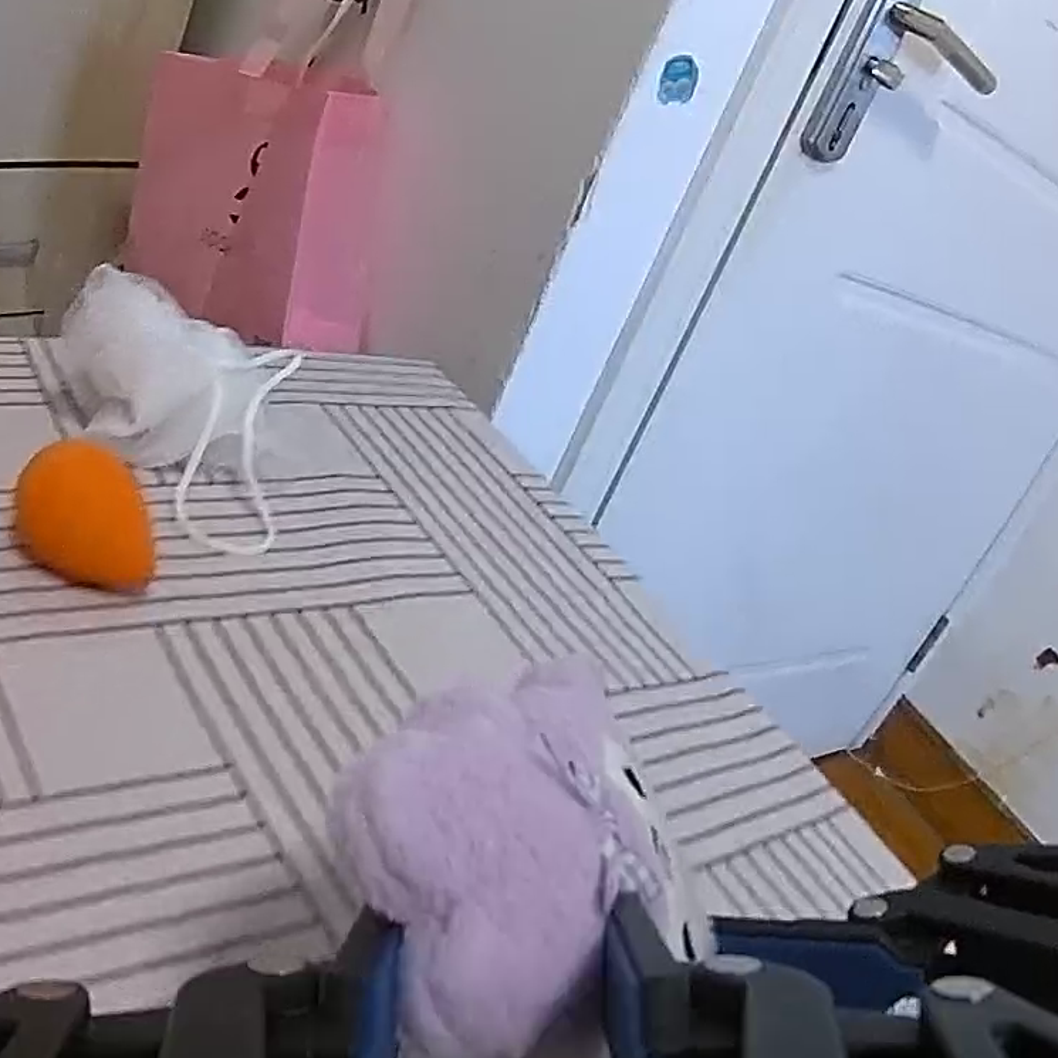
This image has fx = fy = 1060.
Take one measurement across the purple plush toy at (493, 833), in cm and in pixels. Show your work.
Physical span ≈ 5.0 cm
Edges: (434, 697), (570, 1010)
Span in pixels = sqrt((570 - 434)^2 + (1010 - 697)^2) = 341 px
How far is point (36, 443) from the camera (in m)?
0.364
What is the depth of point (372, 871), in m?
0.139
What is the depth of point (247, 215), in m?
0.817
